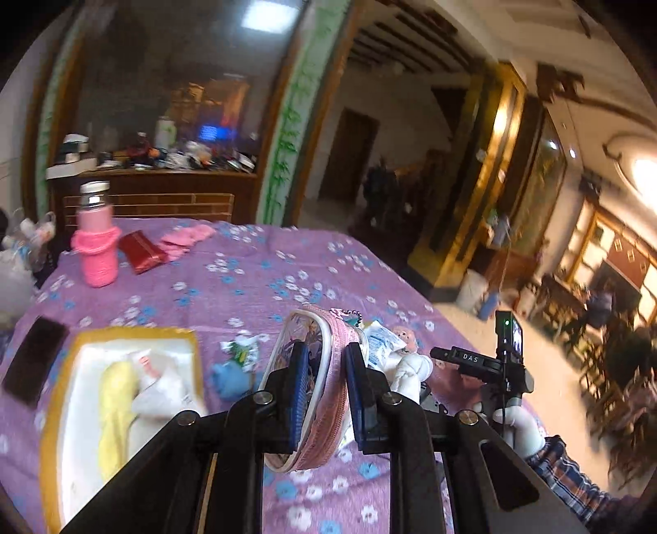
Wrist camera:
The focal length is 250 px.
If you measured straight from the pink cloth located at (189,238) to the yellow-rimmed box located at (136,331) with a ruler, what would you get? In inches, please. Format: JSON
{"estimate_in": 12.8}
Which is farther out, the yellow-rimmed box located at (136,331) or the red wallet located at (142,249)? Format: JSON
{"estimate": "red wallet"}
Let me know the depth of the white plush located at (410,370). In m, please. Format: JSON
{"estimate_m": 0.279}
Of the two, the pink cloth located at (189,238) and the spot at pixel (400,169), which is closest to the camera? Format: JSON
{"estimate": "pink cloth located at (189,238)"}
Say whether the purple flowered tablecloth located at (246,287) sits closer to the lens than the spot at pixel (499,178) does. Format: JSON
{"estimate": true}
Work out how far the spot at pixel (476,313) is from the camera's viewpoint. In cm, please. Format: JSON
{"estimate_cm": 238.7}
